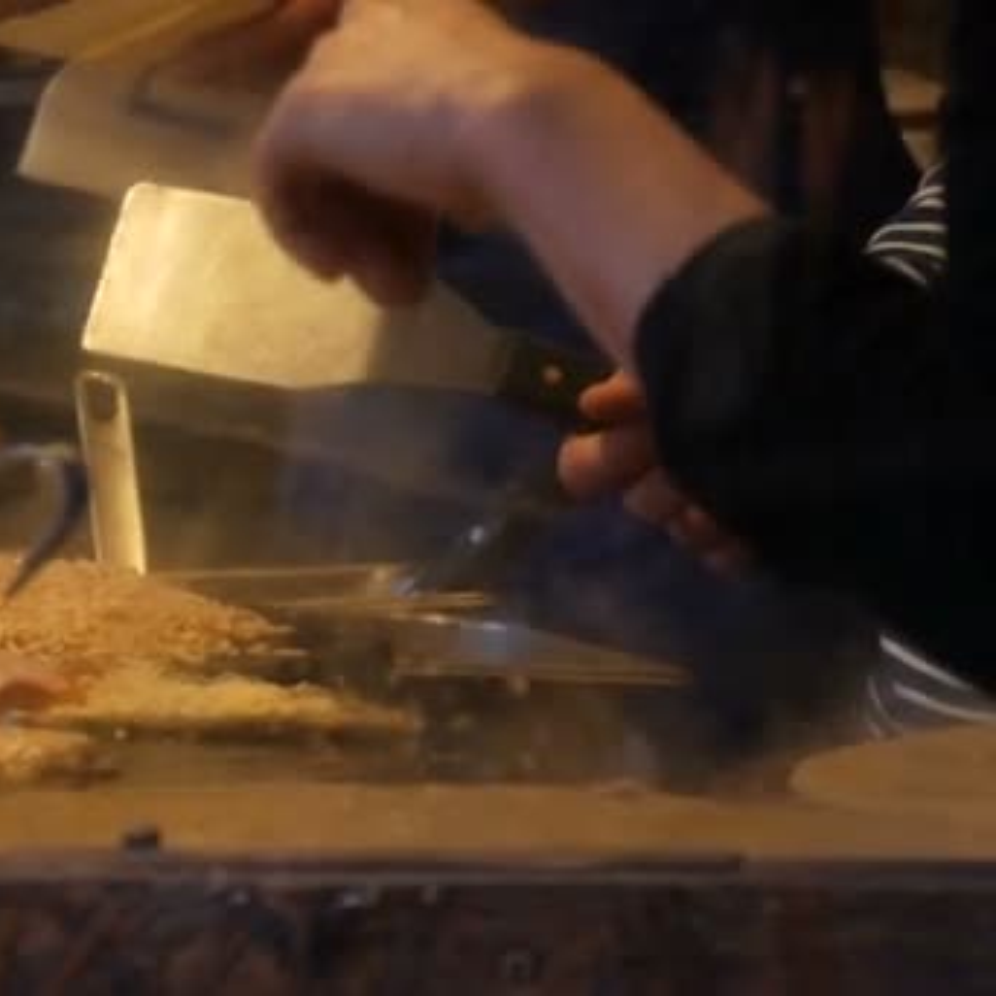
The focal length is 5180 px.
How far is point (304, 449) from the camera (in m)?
2.52
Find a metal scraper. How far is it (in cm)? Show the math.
Location: (295, 318)
Edges: (103, 272), (604, 377)
Span in the image = √((604 - 103)² + (377 - 272)²) = 512 px
Real span ≈ 22.8 cm
Depth = focal length × real span / span in the image = 5180 × 22.8 / 512 = 230.7 cm
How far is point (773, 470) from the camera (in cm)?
170.9
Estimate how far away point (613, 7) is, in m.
2.23
